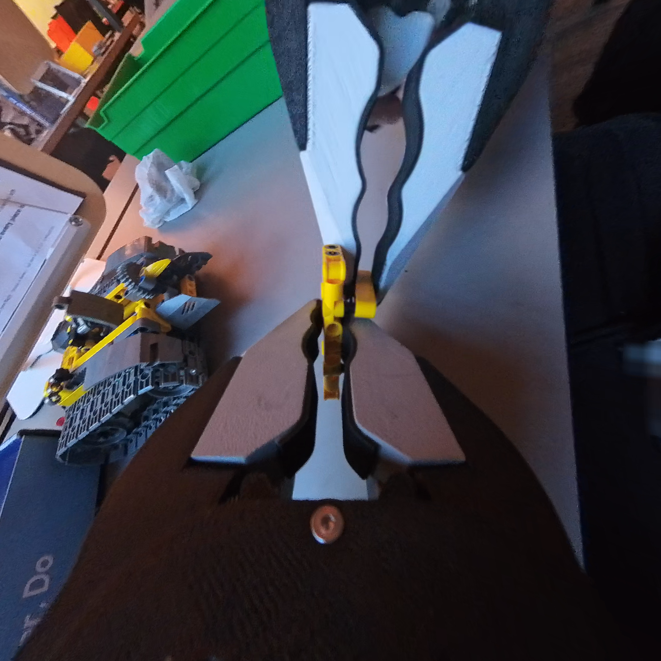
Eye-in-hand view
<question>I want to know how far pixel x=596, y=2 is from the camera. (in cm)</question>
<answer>Roughly 100.3 cm</answer>
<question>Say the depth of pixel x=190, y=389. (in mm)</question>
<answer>Roughly 208 mm</answer>
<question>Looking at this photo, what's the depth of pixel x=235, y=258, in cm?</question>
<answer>Roughly 26.9 cm</answer>
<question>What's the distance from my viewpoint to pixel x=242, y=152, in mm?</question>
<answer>Roughly 351 mm</answer>
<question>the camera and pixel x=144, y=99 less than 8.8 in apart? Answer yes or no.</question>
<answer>No</answer>
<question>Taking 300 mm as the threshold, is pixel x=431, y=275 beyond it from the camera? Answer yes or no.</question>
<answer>No</answer>
